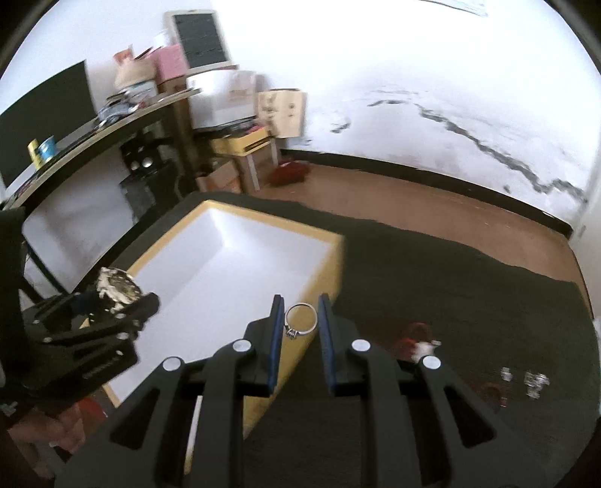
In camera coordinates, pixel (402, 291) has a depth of 327mm.
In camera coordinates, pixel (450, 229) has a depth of 1054mm.
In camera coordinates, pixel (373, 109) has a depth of 1204mm.
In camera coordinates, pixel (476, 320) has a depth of 265mm.
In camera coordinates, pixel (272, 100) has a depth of 1293mm.
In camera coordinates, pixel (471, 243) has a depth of 970mm.
